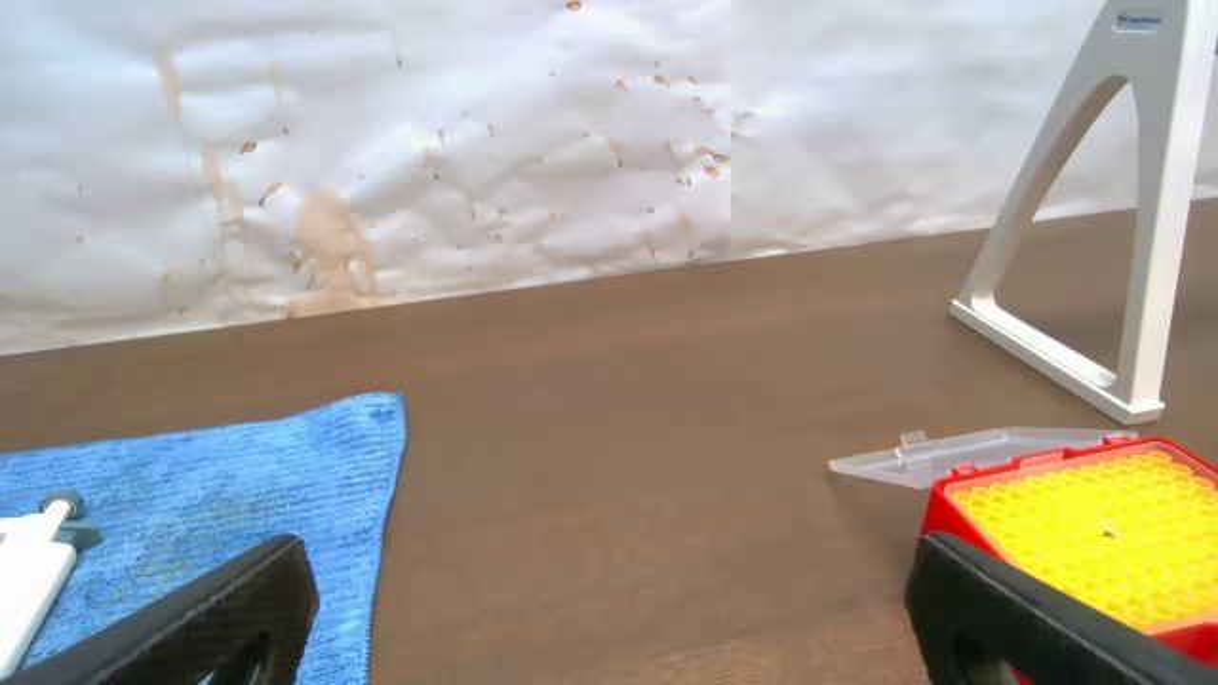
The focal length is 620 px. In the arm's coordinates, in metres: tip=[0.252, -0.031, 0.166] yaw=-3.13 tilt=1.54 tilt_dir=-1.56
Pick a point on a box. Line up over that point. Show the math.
Box: at (1093, 524)
Spot straight below the gripper: below the image
Offset right in the image: about 0.188 m
Offset up in the image: about 0.126 m
Image right, in the arm's axes = (cos(yaw), sin(yaw)) = (cos(-3.13), sin(-3.13)) = (-1.000, -0.012)
Image up, in the arm's axes = (-sin(yaw), cos(yaw)) = (0.012, -1.000)
Move = offset right * image right + offset up * image up = 0.188 * (-1.000, -0.012) + 0.126 * (0.012, -1.000) = (-0.186, -0.128) m
New position = tip + move = (0.252, -0.031) + (-0.186, -0.128) = (0.066, -0.159) m
Distance to move = sqrt((-0.186)^2 + (-0.128)^2) = 0.226 m
Lined up already (within 0.02 m)? 0.226 >= 0.02, so no
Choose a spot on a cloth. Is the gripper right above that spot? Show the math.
Cloth: at (227, 497)
Spot straight below the gripper: below the image
Offset right in the image: about -0.241 m
Offset up in the image: about 0.197 m
Image right, in the arm's axes = (cos(yaw), sin(yaw)) = (cos(-3.13), sin(-3.13)) = (-1.000, -0.012)
Image up, in the arm's axes = (-sin(yaw), cos(yaw)) = (0.012, -1.000)
Move = offset right * image right + offset up * image up = -0.241 * (-1.000, -0.012) + 0.197 * (0.012, -1.000) = (0.243, -0.194) m
New position = tip + move = (0.252, -0.031) + (0.243, -0.194) = (0.495, -0.225) m
Distance to move = sqrt(0.243^2 + (-0.194)^2) = 0.311 m
Lined up (within 0.02 m)? 0.311 >= 0.02, so no
